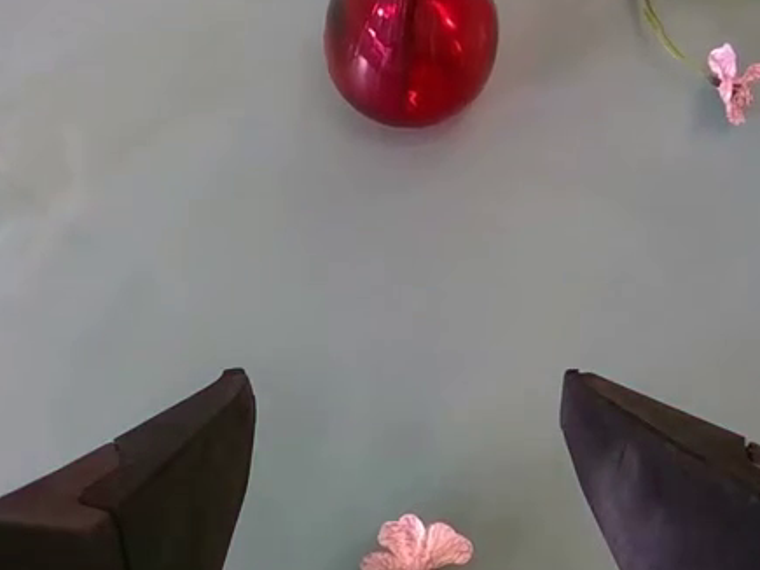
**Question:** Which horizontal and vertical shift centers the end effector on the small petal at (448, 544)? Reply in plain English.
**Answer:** To point right at the small petal at (448, 544), I need to shift 0.8 inches to the right and 3.6 inches down.

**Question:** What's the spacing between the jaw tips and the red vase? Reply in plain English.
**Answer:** Right now, the red vase is 5.7 inches from the gripper tips.

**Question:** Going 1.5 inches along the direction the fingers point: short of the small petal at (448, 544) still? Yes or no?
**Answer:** Yes.

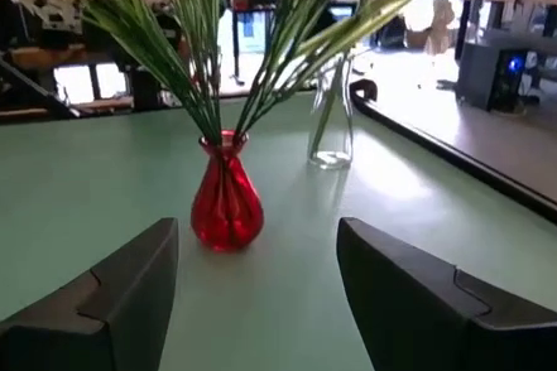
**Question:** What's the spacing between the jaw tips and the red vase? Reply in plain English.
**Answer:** Right now, the red vase is 9.9 inches from the gripper tips.

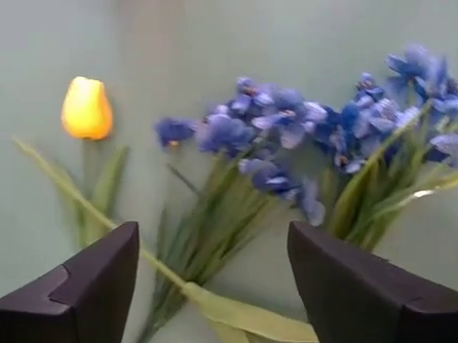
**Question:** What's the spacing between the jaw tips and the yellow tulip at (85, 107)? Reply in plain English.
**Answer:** Right now, the yellow tulip at (85, 107) is 6.7 inches from the gripper tips.

